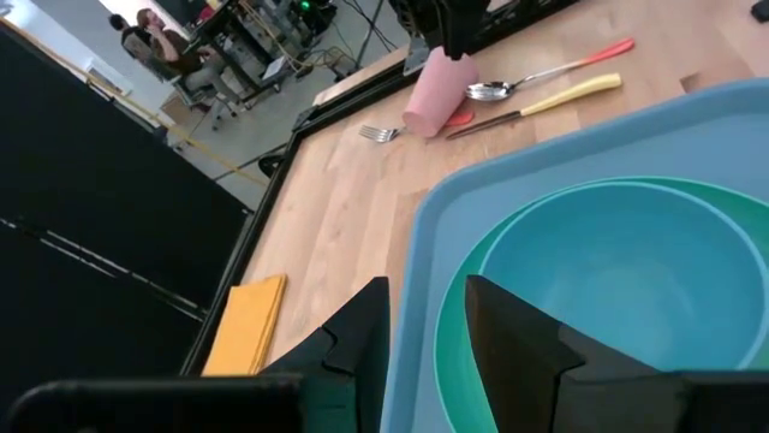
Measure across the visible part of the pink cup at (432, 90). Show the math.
Physical size ≈ 6.2 cm
Edges: (417, 83), (459, 103)
Apparent size = √((459 − 417)² + (103 − 83)²) = 47 px
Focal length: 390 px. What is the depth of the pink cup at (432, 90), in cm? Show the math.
Distance from the camera = focal length × physical size / apparent size = 390 × 6.2 / 47 = 51.4 cm
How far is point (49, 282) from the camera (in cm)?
173.7
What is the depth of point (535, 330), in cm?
7.2
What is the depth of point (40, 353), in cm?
163.5
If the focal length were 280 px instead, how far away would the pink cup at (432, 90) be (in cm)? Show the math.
Distance from the camera = focal length × physical size / apparent size = 280 × 6.2 / 47 = 36.9 cm
